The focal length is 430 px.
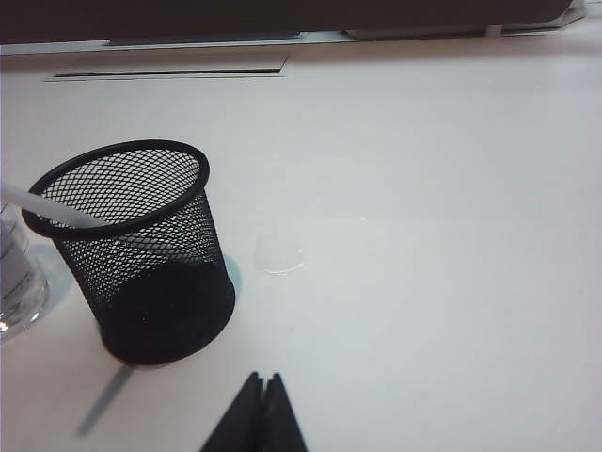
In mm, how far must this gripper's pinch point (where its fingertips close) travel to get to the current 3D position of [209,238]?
153

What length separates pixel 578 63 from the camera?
578mm

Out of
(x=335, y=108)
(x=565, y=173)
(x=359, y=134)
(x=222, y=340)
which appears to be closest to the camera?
(x=222, y=340)

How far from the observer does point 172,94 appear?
59.3cm

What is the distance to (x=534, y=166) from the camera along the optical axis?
0.388 metres

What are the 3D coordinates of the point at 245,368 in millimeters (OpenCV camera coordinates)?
(-35, 82, 245)

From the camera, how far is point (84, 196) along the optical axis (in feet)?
0.821

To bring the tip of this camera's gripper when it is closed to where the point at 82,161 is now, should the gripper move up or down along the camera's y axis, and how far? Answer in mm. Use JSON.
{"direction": "up", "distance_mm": 74}

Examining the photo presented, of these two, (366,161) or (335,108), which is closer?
(366,161)

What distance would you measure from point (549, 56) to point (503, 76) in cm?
10.9

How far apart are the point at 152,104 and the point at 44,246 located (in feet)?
0.943

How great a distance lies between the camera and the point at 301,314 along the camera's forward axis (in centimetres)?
27.3

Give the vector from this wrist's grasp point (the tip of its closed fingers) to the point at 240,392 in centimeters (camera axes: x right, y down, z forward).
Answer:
(-2.6, 5.1, 13.0)

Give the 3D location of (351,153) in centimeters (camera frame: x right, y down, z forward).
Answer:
(4.5, -7.2, 43.0)

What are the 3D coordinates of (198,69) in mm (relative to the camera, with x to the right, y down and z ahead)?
(-168, -242, 669)

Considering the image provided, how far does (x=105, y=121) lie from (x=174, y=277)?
39.2 centimetres

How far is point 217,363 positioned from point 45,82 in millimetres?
631

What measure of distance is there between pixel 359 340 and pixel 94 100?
53.2 centimetres

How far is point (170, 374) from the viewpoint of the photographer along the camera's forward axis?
24.6cm

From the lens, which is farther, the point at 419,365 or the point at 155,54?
the point at 155,54

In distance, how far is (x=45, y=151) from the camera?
485mm

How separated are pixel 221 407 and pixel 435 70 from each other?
0.531m

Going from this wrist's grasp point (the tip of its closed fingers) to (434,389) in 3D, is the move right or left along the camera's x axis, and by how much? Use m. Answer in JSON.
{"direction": "right", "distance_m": 0.077}

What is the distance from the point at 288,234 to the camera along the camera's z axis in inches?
13.27

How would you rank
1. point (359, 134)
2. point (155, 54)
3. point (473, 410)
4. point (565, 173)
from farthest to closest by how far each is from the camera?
1. point (155, 54)
2. point (359, 134)
3. point (565, 173)
4. point (473, 410)

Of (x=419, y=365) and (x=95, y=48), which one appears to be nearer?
(x=419, y=365)

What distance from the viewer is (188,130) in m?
0.501
